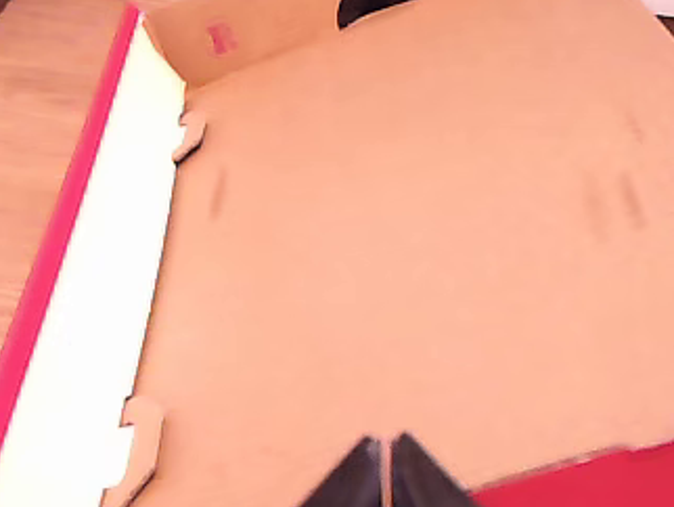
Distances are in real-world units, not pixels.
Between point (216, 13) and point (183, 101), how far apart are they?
0.131ft

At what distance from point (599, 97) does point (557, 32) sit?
0.054 meters

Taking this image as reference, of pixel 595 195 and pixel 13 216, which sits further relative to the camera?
pixel 13 216

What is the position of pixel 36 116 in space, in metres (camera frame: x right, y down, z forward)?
(-0.135, -0.062, 0.434)

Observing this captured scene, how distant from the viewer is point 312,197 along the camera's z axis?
11.76 inches

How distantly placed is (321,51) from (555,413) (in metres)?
0.237

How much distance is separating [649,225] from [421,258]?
0.059 meters

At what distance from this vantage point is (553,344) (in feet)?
0.663

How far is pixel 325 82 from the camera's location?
0.363m

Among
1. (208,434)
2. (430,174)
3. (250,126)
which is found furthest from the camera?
(250,126)

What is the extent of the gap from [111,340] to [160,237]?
0.219 ft

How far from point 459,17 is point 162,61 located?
131mm

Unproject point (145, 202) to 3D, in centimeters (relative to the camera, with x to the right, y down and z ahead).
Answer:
(-6.5, -1.7, 32.5)

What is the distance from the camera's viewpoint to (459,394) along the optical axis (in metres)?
0.201

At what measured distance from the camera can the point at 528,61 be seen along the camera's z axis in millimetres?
310

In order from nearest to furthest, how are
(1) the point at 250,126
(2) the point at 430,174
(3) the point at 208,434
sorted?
1. (3) the point at 208,434
2. (2) the point at 430,174
3. (1) the point at 250,126

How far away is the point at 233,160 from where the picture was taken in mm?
343

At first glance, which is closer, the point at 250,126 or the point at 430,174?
the point at 430,174

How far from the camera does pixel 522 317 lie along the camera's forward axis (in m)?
0.213

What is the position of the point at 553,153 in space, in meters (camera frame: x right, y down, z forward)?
(0.060, -0.027, 0.260)

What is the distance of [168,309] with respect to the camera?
28.3 centimetres

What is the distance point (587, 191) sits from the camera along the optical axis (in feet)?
0.788

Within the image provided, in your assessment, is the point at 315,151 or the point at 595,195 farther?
the point at 315,151
